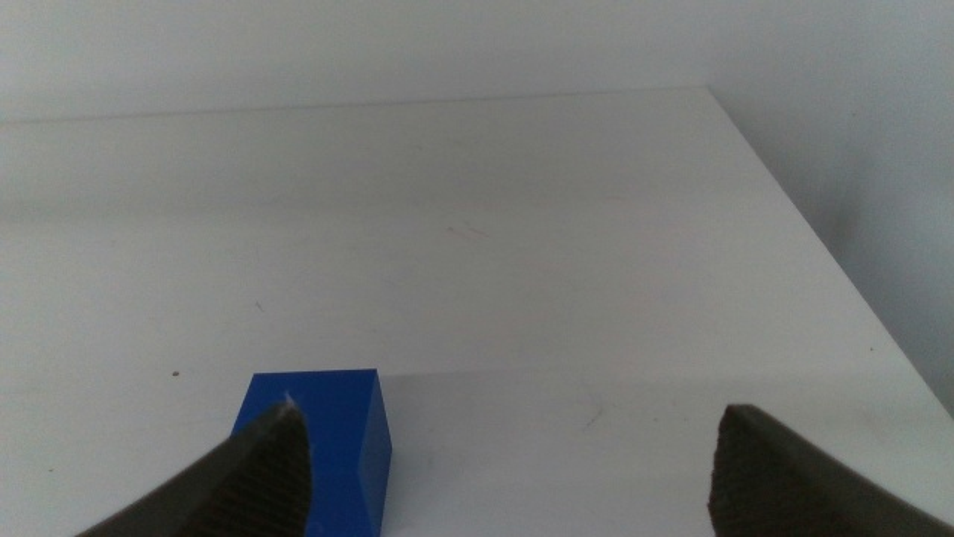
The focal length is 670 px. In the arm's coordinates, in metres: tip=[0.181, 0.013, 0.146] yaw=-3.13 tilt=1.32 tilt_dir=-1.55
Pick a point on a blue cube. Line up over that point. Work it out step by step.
Blue cube: pixel (336, 396)
Where the gripper would land: below the image
Offset right in the image ≈ -0.067 m
Offset up in the image ≈ 0.113 m
Image right, in the arm's axes = (cos(yaw), sin(yaw)) = (cos(-3.13), sin(-3.13)) = (-1.000, -0.012)
Image up, in the arm's axes = (-sin(yaw), cos(yaw)) = (0.012, -1.000)
Move = offset right * image right + offset up * image up = -0.067 * (-1.000, -0.012) + 0.113 * (0.012, -1.000) = (0.068, -0.112) m
Goal = tip + move = (0.181, 0.013) + (0.068, -0.112) = (0.249, -0.099) m
Length of the move = sqrt(0.068^2 + (-0.112)^2) = 0.131 m
Lined up to begin with (within 0.02 m)? 0.131 >= 0.02, so no
